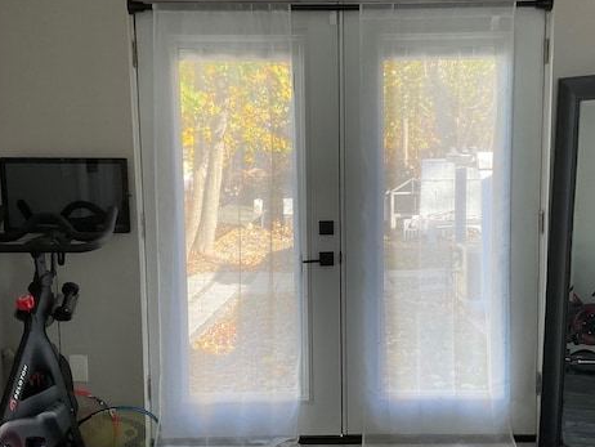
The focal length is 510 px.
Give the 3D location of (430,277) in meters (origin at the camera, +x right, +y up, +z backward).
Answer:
(0.66, -0.27, -2.49)

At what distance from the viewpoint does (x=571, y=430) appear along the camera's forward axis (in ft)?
7.86

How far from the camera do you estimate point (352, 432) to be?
2664 millimetres

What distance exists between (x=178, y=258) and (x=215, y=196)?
0.36 m

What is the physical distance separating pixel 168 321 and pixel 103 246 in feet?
1.60

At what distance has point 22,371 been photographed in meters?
2.23

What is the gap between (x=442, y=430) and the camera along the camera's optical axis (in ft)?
8.39

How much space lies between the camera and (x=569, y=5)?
2357 millimetres

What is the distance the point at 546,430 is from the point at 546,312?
59 centimetres

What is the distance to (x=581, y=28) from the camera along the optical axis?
236cm

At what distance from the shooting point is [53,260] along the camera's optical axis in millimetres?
2411

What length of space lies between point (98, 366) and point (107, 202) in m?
0.85

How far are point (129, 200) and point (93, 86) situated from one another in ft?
1.86

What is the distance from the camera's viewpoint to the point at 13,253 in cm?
244

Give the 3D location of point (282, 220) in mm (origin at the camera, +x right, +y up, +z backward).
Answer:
(-69, 12, -2520)

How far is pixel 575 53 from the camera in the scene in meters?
2.37

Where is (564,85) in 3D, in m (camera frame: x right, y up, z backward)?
(1.26, 0.65, -2.33)

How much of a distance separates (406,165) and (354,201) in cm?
31
